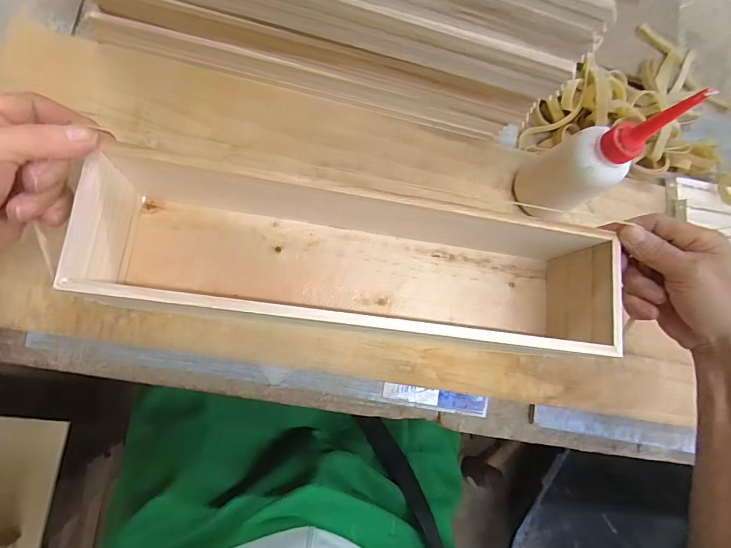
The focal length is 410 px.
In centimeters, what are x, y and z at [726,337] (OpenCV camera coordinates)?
(25.5, 4.5, 29.3)

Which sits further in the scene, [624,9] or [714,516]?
[624,9]

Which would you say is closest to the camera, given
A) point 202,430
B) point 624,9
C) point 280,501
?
point 280,501

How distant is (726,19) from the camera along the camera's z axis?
0.57 meters

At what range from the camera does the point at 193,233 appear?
34.8cm

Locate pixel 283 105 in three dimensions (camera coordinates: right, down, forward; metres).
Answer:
(-0.078, -0.159, 0.391)

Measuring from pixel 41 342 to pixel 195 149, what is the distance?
20.1 cm

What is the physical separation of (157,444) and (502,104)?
451 mm

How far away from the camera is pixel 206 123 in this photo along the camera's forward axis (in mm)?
377

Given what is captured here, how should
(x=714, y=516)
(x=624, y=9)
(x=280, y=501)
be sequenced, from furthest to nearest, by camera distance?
(x=624, y=9)
(x=280, y=501)
(x=714, y=516)

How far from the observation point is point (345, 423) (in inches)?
18.90

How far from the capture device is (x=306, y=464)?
0.40 meters

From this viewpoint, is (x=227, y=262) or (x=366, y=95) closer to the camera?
(x=227, y=262)

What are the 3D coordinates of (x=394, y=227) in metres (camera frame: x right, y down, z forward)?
(0.027, -0.044, 0.389)

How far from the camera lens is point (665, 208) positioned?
1.524 ft

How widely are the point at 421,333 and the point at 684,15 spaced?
0.57 m

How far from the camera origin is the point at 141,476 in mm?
385

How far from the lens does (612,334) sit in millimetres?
318

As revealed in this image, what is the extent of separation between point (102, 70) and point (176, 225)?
0.512 feet

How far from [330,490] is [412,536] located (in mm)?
92

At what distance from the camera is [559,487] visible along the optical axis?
109.0cm

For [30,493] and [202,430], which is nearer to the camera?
[202,430]

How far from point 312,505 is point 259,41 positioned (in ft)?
1.35
